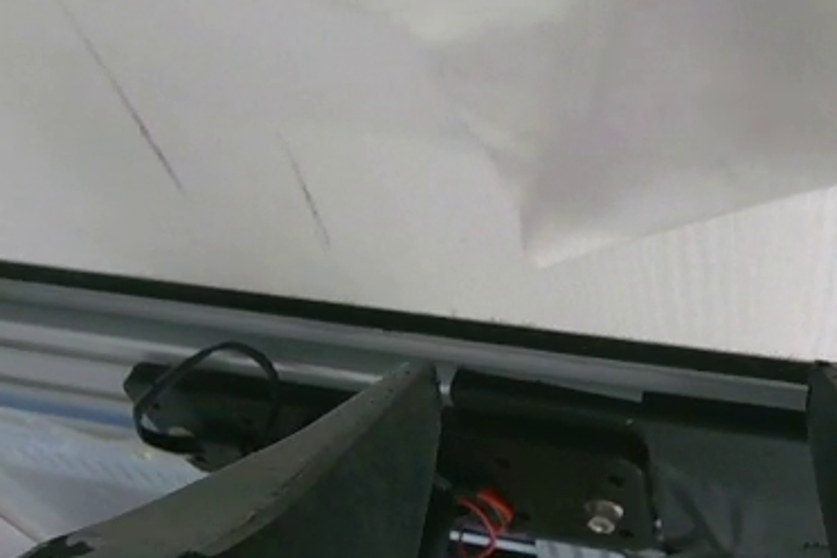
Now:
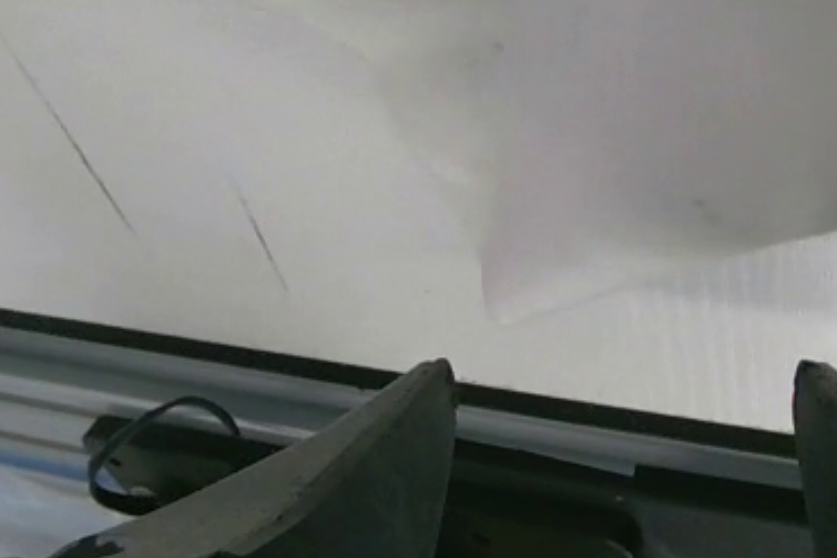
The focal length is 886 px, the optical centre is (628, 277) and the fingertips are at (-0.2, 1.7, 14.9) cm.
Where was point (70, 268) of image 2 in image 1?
[120, 228]
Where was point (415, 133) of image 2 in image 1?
[462, 105]
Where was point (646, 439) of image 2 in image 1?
[654, 369]
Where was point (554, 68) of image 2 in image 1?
[588, 50]
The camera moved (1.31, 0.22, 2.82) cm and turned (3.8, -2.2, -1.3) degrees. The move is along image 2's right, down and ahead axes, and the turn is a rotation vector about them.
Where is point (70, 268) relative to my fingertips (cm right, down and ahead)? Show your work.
Same point in image 1: (120, 228)
Lens distortion: small
Without the rotation = (120, 228) rotated by (-3.8, 2.2, 1.3) degrees = (166, 276)
Disparity in x = 166 - 70 = 96 px
Pixels from centre = 166 - 628 = -462 px
Depth = (focal length * move right - pixels from centre * move ahead) / disparity = (886 * 1.31 - (-462) * 2.82) / 96 = (1160.66 - (-1302.84)) / 96 = 2463.5 / 96 = 25.7 cm
Right of the camera ≈ -16.4 cm
Down from the camera ≈ -0.2 cm
Offset = (right, down, depth) - fingertips = (-16.4, -0.2, 25.7) - (-0.2, 1.7, 14.9) = (-16.2, -1.9, 10.8) cm
Between the fingers? no
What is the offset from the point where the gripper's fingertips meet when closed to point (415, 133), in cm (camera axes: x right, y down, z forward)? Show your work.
Same point in image 1: (462, 105)
Lens distortion: small
Without the rotation = (462, 105) rotated by (-3.8, 2.2, 1.3) degrees = (502, 163)
Disparity in x = 502 - 415 = 87 px
Pixels from centre = 502 - 628 = -126 px
Depth = (focal length * move right - pixels from centre * move ahead) / disparity = (886 * 1.31 - (-126) * 2.82) / 87 = (1160.66 - (-355.32)) / 87 = 1515.98 / 87 = 17.4 cm
Right of the camera = (x - centre x) * depth / focal length = (415 - 628) * 17.4 / 886 = -4.2 cm
Down from the camera = (y - centre y) * depth / focal length = (133 - 277) * 17.4 / 886 = -2.8 cm
Offset = (right, down, depth) - fingertips = (-4.2, -2.8, 17.4) - (-0.2, 1.7, 14.9) = (-4.0, -4.5, 2.5) cm
Between the fingers? no
